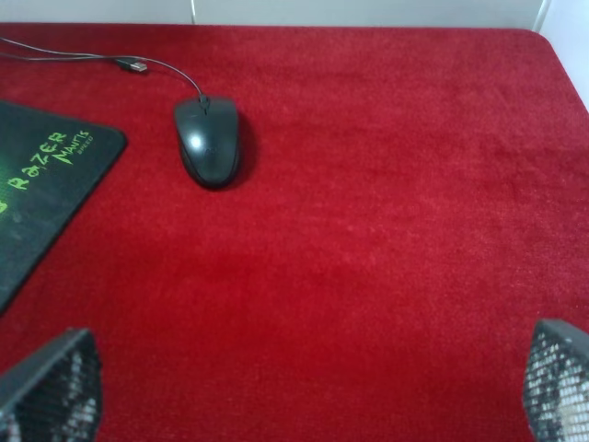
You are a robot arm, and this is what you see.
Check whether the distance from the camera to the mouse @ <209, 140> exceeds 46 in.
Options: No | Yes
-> No
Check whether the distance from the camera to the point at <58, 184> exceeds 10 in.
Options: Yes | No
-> Yes
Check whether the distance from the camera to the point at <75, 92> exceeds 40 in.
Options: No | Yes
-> No
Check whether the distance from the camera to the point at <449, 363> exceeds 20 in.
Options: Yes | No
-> No
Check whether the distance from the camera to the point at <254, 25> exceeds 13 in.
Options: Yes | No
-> Yes
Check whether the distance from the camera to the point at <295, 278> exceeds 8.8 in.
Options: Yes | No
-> Yes
